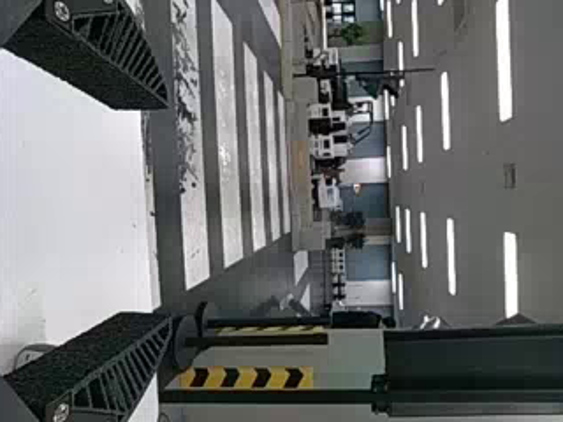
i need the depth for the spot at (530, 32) roughly 3.165 metres
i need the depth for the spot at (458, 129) roughly 5.484 metres
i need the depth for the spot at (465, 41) roughly 4.988 metres
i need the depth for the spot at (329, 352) roughly 2.475 metres
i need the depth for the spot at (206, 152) roughly 2.910 metres
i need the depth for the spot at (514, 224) roughly 3.657 metres
